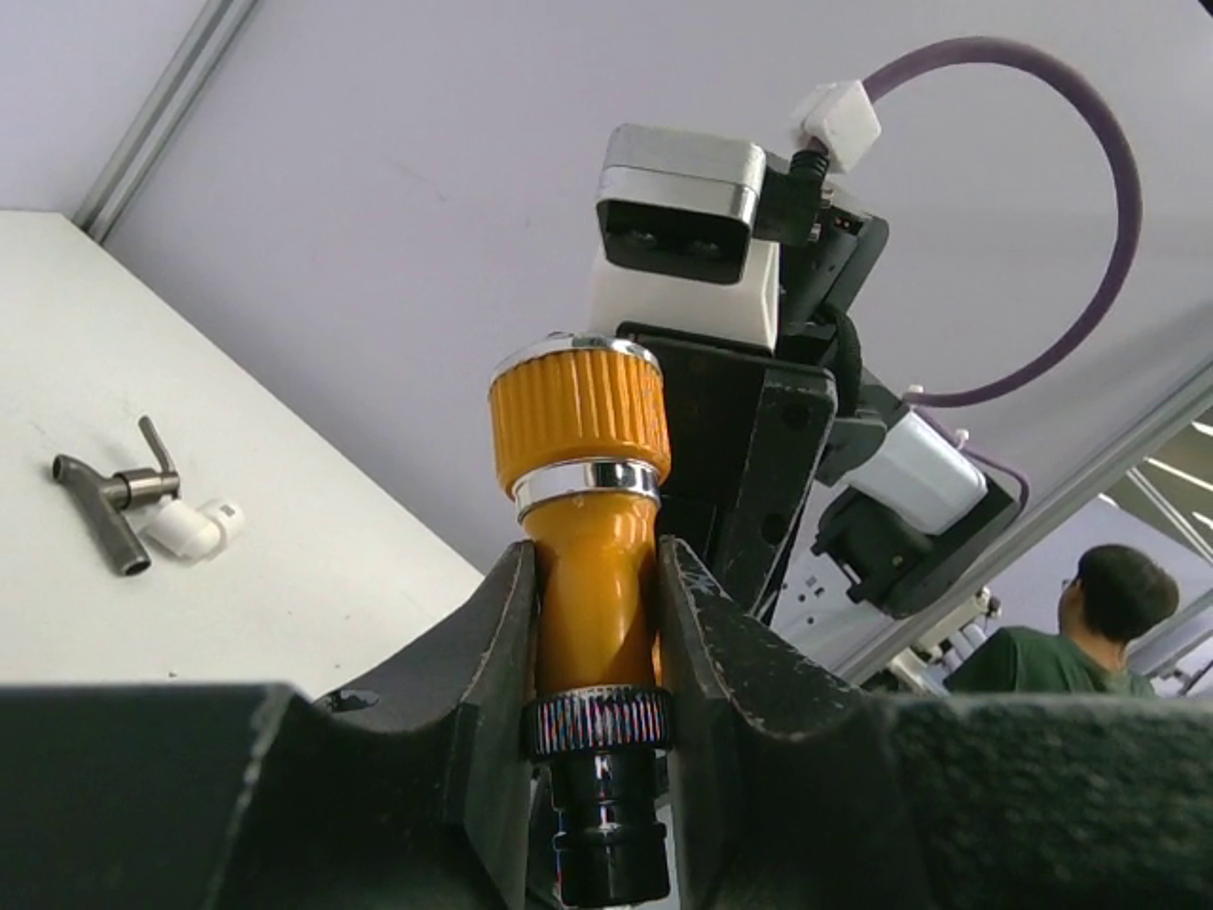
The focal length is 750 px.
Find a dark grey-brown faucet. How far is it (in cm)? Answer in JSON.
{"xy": [103, 497], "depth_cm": 53.3}
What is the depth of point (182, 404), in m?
0.704
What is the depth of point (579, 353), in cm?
15.1
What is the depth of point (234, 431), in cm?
73.3
